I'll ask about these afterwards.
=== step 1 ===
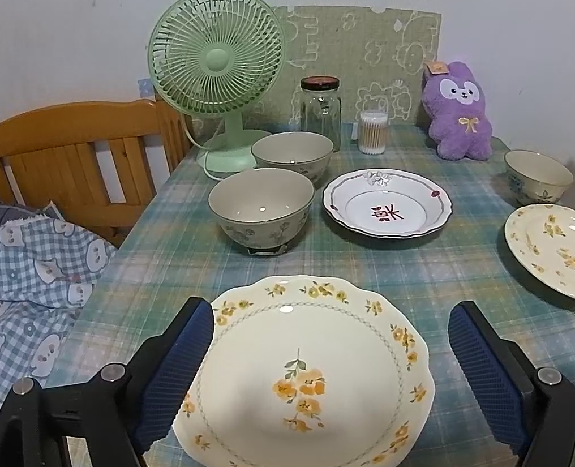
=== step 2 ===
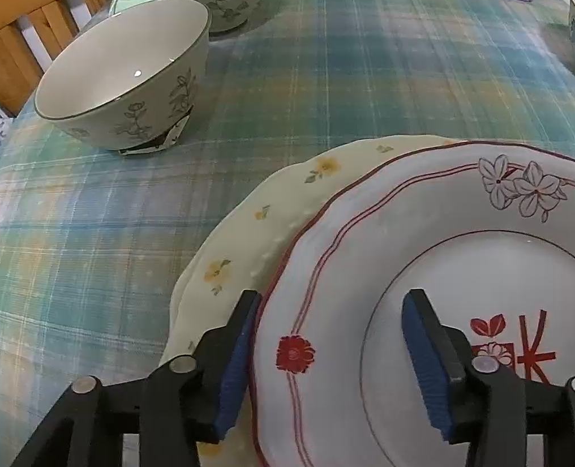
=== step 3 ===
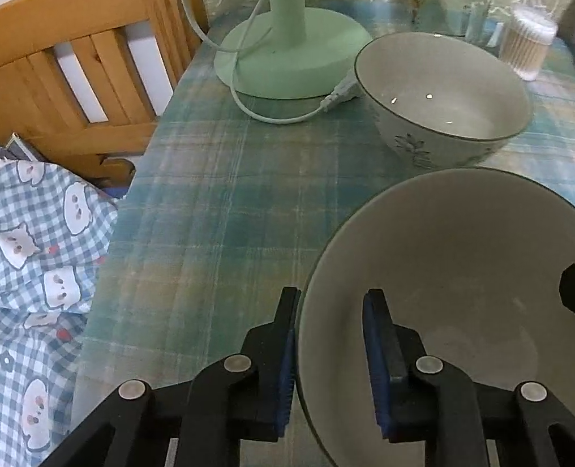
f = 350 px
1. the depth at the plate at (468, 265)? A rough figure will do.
133mm
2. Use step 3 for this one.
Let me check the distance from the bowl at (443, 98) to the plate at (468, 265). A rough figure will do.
169mm
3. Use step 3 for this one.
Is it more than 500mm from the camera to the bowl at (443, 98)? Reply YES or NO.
NO
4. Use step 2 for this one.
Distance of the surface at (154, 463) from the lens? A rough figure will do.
50mm
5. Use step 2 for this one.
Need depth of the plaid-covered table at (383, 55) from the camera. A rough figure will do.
249mm
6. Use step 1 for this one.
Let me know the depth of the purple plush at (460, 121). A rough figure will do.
583mm
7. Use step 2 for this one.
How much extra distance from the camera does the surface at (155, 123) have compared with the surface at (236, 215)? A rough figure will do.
35mm
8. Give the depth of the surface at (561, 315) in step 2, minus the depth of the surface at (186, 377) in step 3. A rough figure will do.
-80mm
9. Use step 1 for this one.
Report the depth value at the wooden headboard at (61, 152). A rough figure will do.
807mm
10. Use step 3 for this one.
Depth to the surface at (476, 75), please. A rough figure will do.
219mm
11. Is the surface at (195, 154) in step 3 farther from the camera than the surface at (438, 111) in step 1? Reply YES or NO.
NO
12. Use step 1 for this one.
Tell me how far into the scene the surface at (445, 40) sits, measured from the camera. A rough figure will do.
609mm
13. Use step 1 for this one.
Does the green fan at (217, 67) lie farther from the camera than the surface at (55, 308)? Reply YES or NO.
NO
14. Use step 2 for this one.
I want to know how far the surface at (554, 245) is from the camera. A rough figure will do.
118mm
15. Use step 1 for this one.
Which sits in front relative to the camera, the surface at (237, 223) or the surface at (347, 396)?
the surface at (347, 396)
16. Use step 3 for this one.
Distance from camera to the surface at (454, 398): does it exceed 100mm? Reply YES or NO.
NO
